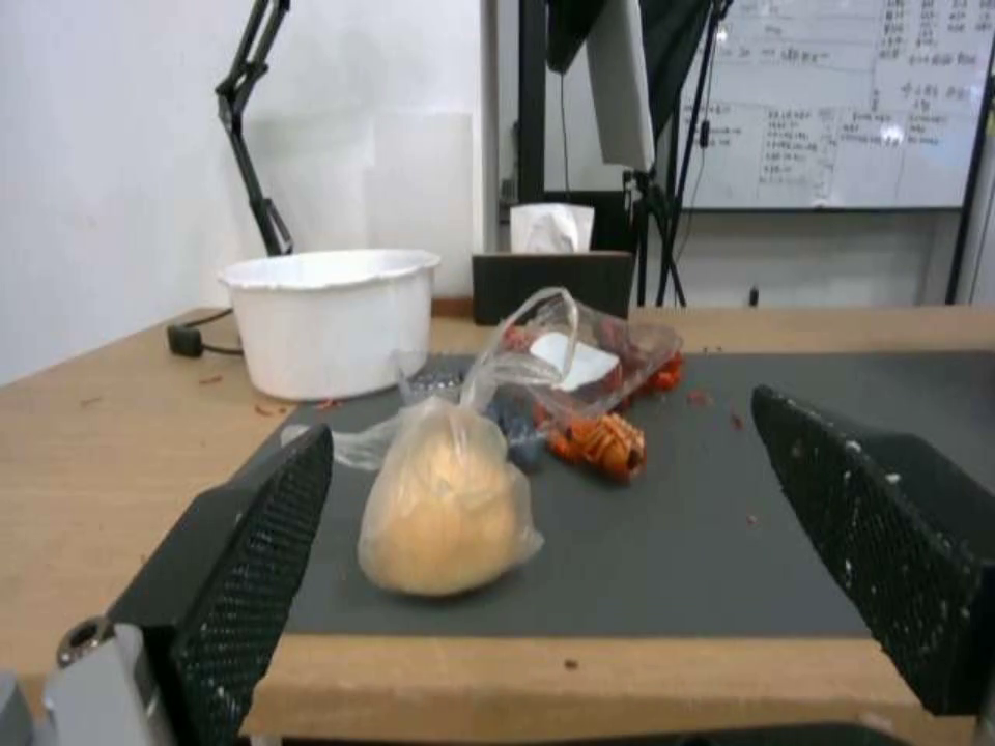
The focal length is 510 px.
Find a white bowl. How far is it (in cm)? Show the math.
Position in the image: (322, 317)
Edge pixels: (239, 331), (429, 317)
Size in the image = √((429 − 239)² + (331 − 317)²) = 191 px
True size ≈ 18.4 cm
Distance from the camera = focal length × true size / size in the image = 510 × 18.4 / 191 = 49.1 cm
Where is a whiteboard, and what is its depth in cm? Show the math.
Position in the image: (845, 107)
Edge pixels: (710, 104), (981, 104)
Size in the image = 981 − 710 = 271 px
True size ≈ 124.7 cm
Distance from the camera = focal length × true size / size in the image = 510 × 124.7 / 271 = 234.7 cm
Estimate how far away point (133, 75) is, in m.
0.786
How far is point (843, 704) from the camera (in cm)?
20.6
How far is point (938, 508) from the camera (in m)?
0.075
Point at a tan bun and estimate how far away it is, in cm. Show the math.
Position in the image: (444, 526)
Edge pixels: (360, 549), (514, 469)
Size in the image = √((514 − 360)² + (549 − 469)²) = 174 px
True size ≈ 8.1 cm
Distance from the camera = focal length × true size / size in the image = 510 × 8.1 / 174 = 23.7 cm
